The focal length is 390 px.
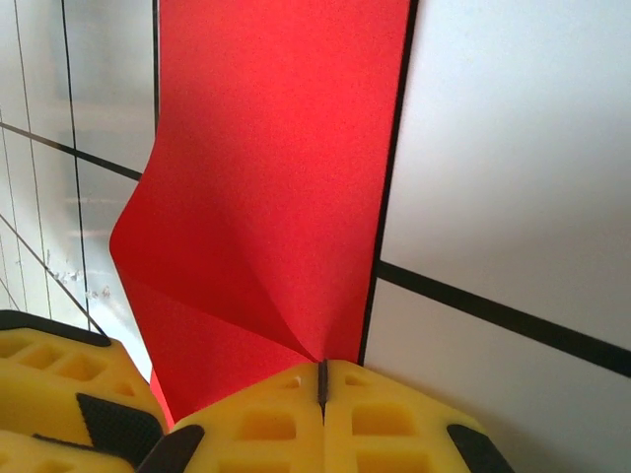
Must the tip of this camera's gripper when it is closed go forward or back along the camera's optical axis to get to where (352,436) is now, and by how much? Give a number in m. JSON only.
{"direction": "back", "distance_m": 0.032}

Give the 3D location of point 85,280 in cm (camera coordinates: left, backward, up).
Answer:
(13.9, -23.4, -2.4)

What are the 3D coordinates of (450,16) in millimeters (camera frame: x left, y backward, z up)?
(-23, -65, 38)

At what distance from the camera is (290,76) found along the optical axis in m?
0.09

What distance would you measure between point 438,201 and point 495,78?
2.2 cm

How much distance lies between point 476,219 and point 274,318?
0.201ft

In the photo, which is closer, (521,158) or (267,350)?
(521,158)

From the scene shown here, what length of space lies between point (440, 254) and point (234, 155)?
6.4cm

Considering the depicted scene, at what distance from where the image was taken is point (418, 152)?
0.238 feet

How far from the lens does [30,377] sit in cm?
9.8

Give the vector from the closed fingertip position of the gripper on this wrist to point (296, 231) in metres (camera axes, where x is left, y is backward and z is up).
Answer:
(0.007, -0.003, 0.037)

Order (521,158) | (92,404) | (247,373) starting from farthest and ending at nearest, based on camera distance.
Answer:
1. (247,373)
2. (92,404)
3. (521,158)

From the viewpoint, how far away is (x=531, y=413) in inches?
2.57

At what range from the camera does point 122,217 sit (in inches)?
6.54

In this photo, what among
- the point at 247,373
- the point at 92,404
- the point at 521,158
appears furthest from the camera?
the point at 247,373

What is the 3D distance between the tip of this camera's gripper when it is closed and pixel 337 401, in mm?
23

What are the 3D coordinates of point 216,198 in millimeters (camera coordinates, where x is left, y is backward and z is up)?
(30, -117, 13)

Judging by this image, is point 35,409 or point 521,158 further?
point 35,409

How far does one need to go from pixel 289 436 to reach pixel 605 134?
70 millimetres

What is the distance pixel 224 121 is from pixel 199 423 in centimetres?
7.8

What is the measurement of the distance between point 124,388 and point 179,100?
87mm

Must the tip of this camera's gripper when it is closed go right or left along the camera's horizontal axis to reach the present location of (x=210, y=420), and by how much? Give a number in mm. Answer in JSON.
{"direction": "left", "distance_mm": 20}

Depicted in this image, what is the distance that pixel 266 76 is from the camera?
95 mm

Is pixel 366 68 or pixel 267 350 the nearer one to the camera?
pixel 366 68

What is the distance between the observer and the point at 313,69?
8.5cm

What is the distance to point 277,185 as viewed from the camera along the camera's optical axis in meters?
0.10

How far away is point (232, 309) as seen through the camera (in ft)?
0.39
